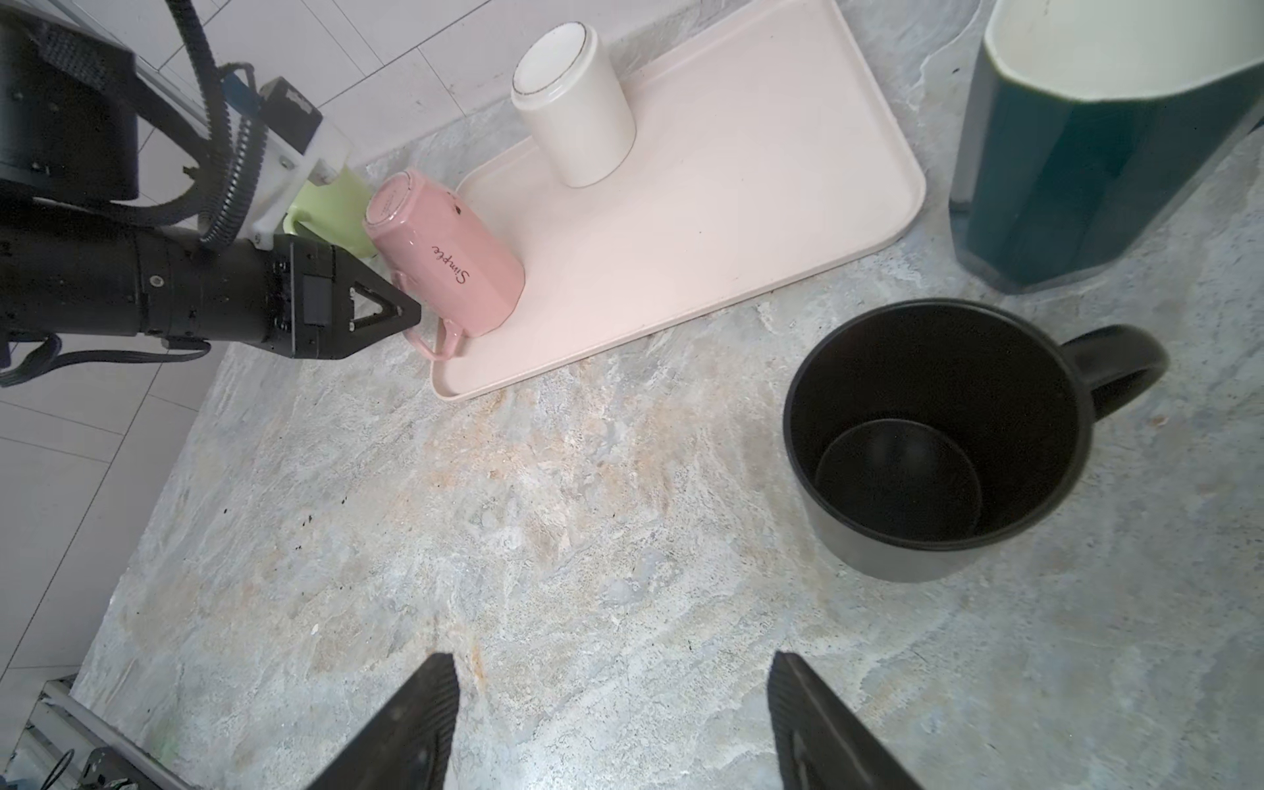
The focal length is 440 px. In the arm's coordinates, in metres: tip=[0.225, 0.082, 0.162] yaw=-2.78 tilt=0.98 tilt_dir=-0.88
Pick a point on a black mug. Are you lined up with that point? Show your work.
Black mug: at (941, 409)
Where the gripper would land, going straight down: (751, 656)
Error right in the picture ≈ 0.101 m
Error up in the picture ≈ 0.095 m
Picture right, in the arm's axes = (cos(yaw), sin(yaw)) = (cos(-2.78), sin(-2.78)) = (-0.935, -0.354)
Picture up, in the arm's axes = (-sin(yaw), cos(yaw)) = (0.354, -0.935)
Move = error right * picture right + error up * picture up = 0.101 * (-0.935, -0.354) + 0.095 * (0.354, -0.935) = (-0.061, -0.125) m
Target = tip + move = (0.225, 0.082) + (-0.061, -0.125) = (0.164, -0.043) m
Length of the move = sqrt((-0.061)^2 + (-0.125)^2) = 0.139 m
Lined up (within 0.02 m)? 0.139 >= 0.02, so no
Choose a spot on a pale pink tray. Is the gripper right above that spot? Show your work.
Pale pink tray: at (770, 179)
Where the gripper would land, going straight down: (751, 656)
Error right in the picture ≈ 0.051 m
Error up in the picture ≈ 0.288 m
Picture right, in the arm's axes = (cos(yaw), sin(yaw)) = (cos(-2.78), sin(-2.78)) = (-0.935, -0.354)
Picture up, in the arm's axes = (-sin(yaw), cos(yaw)) = (0.354, -0.935)
Move = error right * picture right + error up * picture up = 0.051 * (-0.935, -0.354) + 0.288 * (0.354, -0.935) = (0.054, -0.287) m
Target = tip + move = (0.225, 0.082) + (0.054, -0.287) = (0.279, -0.205) m
Length of the move = sqrt(0.054^2 + (-0.287)^2) = 0.292 m
Lined up (within 0.02 m)? 0.292 >= 0.02, so no
